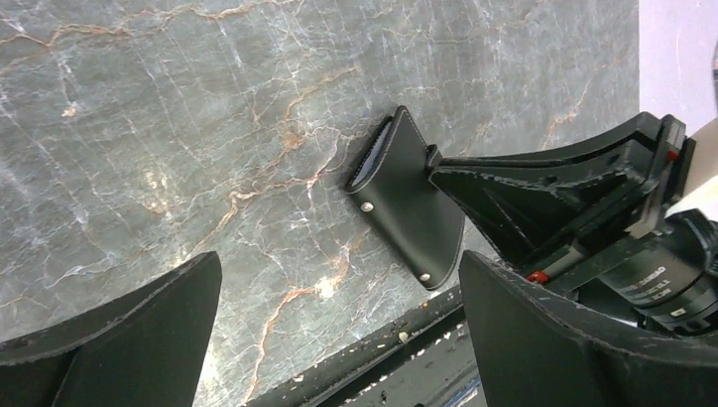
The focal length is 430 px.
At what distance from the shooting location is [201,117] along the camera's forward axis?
20.5cm

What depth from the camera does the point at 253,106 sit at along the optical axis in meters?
0.22

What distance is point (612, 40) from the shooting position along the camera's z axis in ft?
1.84

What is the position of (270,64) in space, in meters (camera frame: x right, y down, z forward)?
(-0.048, -0.074, 0.229)

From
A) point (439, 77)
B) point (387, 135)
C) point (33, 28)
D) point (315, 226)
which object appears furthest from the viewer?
point (439, 77)

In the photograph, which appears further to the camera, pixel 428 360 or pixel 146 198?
pixel 428 360

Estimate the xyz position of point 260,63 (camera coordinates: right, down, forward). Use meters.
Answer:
(-0.052, -0.074, 0.224)

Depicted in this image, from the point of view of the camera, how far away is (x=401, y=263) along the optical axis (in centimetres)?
30.7

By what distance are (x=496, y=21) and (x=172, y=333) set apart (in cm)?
36.8

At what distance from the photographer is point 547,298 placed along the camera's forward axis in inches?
4.05

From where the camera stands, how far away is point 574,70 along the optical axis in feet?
1.60

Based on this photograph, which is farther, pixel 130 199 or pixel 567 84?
pixel 567 84

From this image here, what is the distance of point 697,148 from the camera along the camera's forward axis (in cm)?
20.2

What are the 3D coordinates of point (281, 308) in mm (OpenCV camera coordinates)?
(-44, 59, 240)

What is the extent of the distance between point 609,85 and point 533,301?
1.872ft

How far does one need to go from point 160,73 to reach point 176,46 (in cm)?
1.6

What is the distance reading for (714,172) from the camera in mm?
181

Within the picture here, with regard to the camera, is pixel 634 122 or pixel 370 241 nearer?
pixel 634 122

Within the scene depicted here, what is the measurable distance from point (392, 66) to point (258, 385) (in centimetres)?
21.6

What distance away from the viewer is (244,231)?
0.731 feet

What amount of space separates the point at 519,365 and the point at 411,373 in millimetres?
237

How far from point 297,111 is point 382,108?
6.8 cm

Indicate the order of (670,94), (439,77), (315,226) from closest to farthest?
1. (315,226)
2. (439,77)
3. (670,94)
